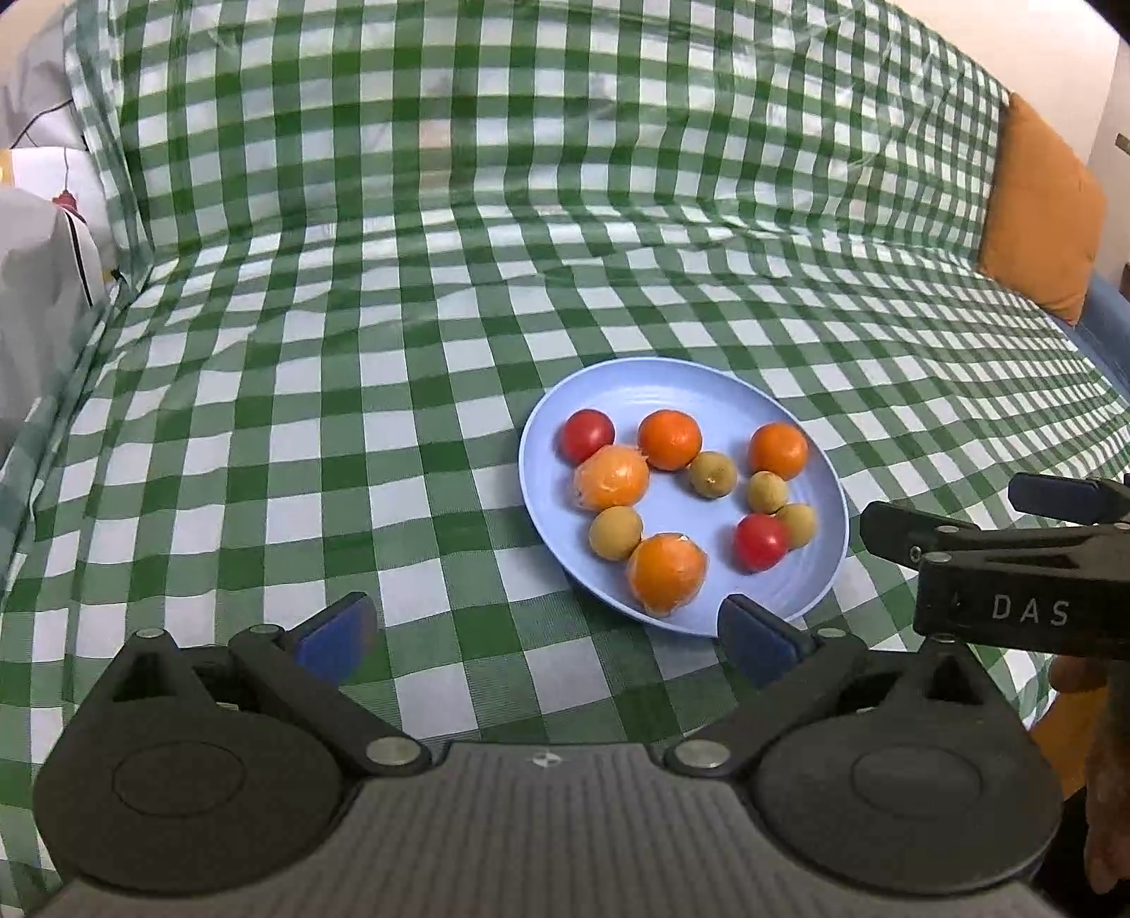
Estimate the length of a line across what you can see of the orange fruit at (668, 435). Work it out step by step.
Real size ≈ 3.7 cm
Edges: (654, 412), (686, 465)
Apparent size = √((686 − 654)² + (465 − 412)²) = 62 px
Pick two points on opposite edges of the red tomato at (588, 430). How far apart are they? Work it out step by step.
Real size ≈ 3.4 cm
Edges: (560, 449), (608, 418)
Apparent size = √((608 − 560)² + (449 − 418)²) = 57 px
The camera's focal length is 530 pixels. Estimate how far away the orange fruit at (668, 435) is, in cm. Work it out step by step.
Distance = focal length × real size ÷ apparent size = 530 × 3.7 ÷ 62 = 31.6 cm
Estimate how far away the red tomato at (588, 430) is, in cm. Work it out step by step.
Distance = focal length × real size ÷ apparent size = 530 × 3.4 ÷ 57 = 31.6 cm
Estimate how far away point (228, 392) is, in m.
0.32
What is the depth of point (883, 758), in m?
0.05
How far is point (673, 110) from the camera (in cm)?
50.5
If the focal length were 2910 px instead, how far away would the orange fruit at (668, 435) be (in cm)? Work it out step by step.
Distance = focal length × real size ÷ apparent size = 2910 × 3.7 ÷ 62 = 173.7 cm
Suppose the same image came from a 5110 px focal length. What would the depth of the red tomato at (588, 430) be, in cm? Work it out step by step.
Distance = focal length × real size ÷ apparent size = 5110 × 3.4 ÷ 57 = 304.8 cm
